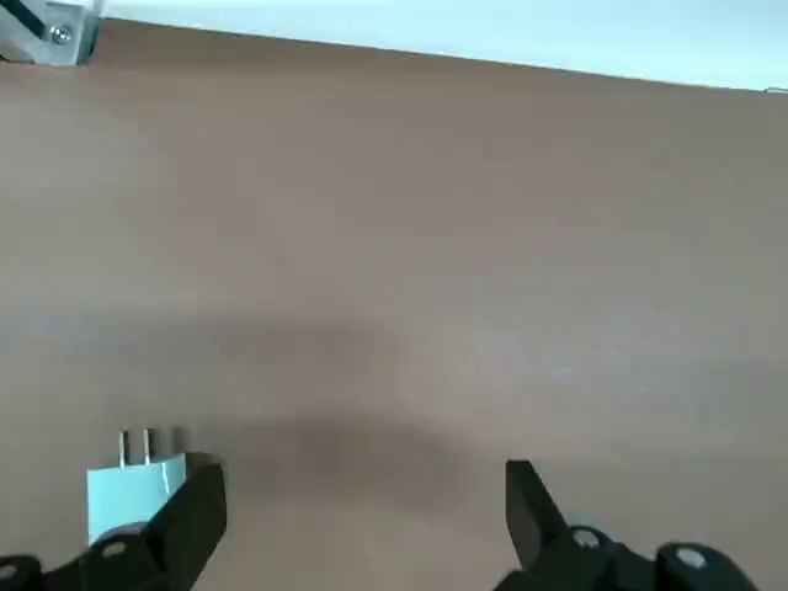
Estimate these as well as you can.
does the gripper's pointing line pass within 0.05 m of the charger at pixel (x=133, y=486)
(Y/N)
N
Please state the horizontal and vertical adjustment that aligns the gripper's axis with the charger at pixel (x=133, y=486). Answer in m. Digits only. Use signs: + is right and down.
[-0.12, 0.05]
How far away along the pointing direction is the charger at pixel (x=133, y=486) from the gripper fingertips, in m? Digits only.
0.07
